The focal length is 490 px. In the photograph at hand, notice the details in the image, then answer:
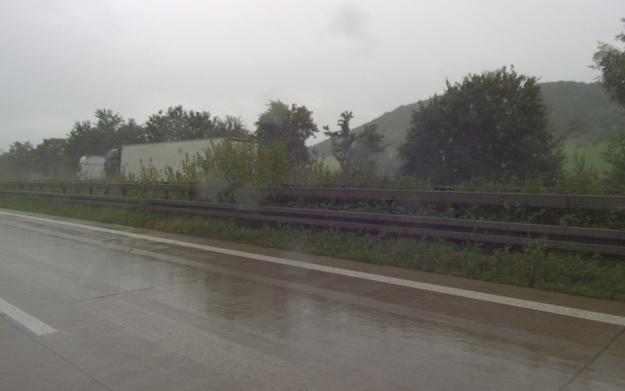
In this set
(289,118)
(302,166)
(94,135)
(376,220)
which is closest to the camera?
(376,220)

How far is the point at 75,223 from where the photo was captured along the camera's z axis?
16.5 meters

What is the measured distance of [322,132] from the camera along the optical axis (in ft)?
133

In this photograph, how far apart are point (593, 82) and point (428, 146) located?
11.3 m

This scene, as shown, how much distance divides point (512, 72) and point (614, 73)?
24.1 ft

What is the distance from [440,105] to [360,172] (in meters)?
25.6

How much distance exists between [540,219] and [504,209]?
517 millimetres

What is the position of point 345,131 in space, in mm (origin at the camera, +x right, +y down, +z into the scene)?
(2707, -5144, 39832)

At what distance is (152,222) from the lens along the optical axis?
13899mm

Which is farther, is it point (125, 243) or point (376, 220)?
point (125, 243)

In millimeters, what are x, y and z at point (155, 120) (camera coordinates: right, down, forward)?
(-18748, -8801, 59436)

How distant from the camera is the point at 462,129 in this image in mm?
30474

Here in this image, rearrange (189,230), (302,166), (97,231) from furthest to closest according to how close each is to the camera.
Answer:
(97,231) > (189,230) > (302,166)

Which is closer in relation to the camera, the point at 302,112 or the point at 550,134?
the point at 550,134

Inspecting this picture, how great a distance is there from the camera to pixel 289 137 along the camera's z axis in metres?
44.7

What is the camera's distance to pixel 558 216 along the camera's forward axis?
678cm

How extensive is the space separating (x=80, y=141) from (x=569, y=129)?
225 feet

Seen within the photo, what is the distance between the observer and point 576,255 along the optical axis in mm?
6173

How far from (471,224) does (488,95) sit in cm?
2553

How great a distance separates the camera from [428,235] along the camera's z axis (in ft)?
25.2

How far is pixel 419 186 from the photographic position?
821 cm

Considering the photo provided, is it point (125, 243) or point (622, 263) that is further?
point (125, 243)

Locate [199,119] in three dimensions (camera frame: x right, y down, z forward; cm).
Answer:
(-1292, -846, 5647)
